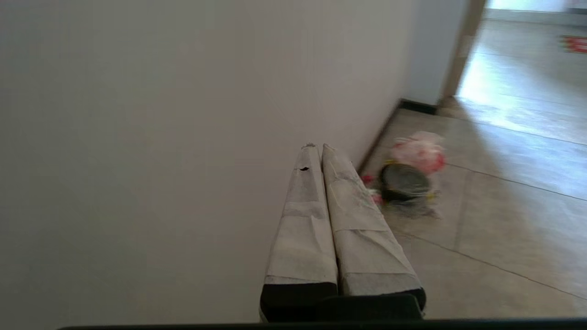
Question: What is the distance between the camera and pixel [116, 56]? I need it in centimetres. Leave out the unit.
Answer: 23.3

Question: Say which is nearer to the lens: pixel [208, 222] or pixel [468, 198].
Answer: pixel [208, 222]

Question: What's the camera depth reading for pixel [148, 148]? I need it in centimetres. Leave out the unit.
Answer: 28.5

Question: Which is farther from the spot the photo was taken from, pixel [58, 244] or pixel [476, 200]?
Answer: pixel [476, 200]

Question: Camera-to-pixel [349, 63] range? I need it in centimetres. Leave out the unit.
Answer: 69.4

